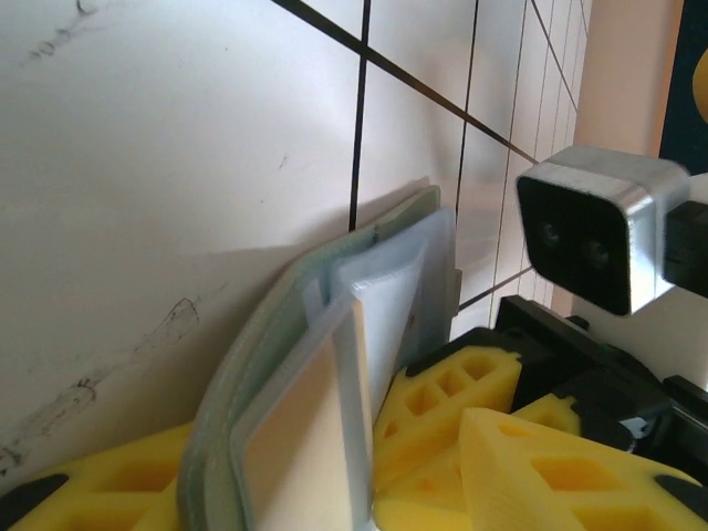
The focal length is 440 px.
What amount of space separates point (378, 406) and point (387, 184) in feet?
0.24

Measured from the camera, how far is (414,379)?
0.15 m

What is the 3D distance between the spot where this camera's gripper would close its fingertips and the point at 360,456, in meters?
0.02

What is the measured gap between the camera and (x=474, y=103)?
0.723 ft

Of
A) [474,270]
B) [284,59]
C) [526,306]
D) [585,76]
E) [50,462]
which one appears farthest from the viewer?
[585,76]

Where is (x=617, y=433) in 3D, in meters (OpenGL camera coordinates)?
(0.072, -0.045, -0.117)

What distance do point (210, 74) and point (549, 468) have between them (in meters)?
0.09

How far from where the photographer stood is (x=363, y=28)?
0.13m

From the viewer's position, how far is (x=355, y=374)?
0.11 meters

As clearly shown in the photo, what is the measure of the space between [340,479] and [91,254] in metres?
0.07

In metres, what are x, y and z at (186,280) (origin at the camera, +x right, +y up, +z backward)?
(-0.032, -0.002, -0.085)

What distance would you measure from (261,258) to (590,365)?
11.4 centimetres

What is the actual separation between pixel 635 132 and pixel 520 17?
473 mm

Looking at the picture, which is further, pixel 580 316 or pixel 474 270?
pixel 474 270

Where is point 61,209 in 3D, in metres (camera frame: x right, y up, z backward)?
(-0.043, 0.009, -0.064)

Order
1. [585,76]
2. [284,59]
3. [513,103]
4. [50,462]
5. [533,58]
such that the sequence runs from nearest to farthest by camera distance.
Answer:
[50,462]
[284,59]
[513,103]
[533,58]
[585,76]

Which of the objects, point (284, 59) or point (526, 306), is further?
point (526, 306)

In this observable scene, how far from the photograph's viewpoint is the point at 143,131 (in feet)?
0.24

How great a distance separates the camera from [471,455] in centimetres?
8.5

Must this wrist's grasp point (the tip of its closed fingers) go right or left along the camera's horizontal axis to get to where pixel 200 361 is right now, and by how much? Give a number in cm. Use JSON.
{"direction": "left", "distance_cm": 3.3}

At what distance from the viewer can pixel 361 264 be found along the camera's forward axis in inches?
4.87

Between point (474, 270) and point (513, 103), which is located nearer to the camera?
point (474, 270)

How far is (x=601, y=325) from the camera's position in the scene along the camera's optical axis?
16.6 centimetres

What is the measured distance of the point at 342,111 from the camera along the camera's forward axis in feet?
0.40

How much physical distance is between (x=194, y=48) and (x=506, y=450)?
0.09m

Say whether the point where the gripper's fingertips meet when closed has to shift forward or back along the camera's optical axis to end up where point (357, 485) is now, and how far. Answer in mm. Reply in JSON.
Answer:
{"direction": "forward", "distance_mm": 19}

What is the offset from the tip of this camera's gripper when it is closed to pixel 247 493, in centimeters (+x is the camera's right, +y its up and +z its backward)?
(-1.9, -0.5, 1.9)
